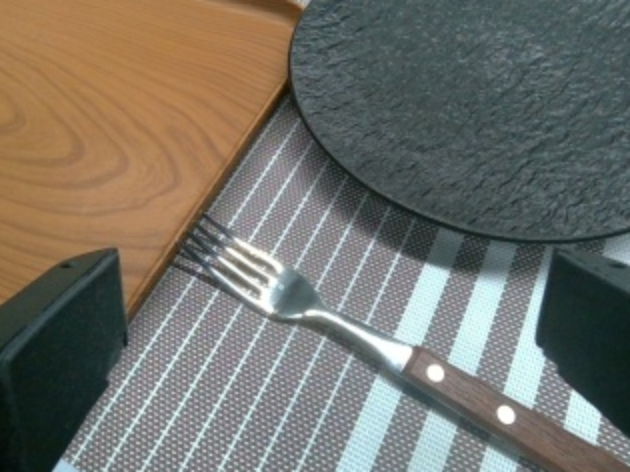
Which one's further back, the surface at (407, 51) or the surface at (377, 187)? Return JSON. Answer: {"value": "surface at (407, 51)"}
Distance from the surface at (271, 209) to the surface at (357, 157), in meters? Return JSON. Answer: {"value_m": 0.048}
What is the distance between the surface at (439, 265) and the surface at (377, 187), measured point to point, in meters? Return JSON. Answer: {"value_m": 0.045}
Estimate the camera's range to the surface at (63, 213). [meters] Return JSON. Answer: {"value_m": 0.205}
